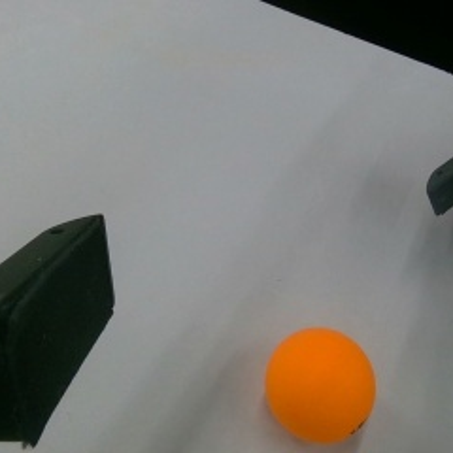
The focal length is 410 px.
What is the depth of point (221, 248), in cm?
20.7
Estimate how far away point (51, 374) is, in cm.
7.3
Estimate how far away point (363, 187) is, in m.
0.252
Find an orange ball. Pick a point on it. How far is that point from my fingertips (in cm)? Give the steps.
Where the fingertips would meet: pixel (295, 233), depth ≈ 11.2 cm
Orange ball: pixel (321, 376), depth ≈ 13.6 cm
Ahead = object depth - fingertip depth = 13.6 - 11.2 = 2.4 cm
Right of the fingertips ≈ 1.1 cm
Down from the fingertips ≈ 4.8 cm
Straight-line distance = √(ahead² + right² + down²) = √(2.4² + 1.1² + 4.8²) = 5.5 cm
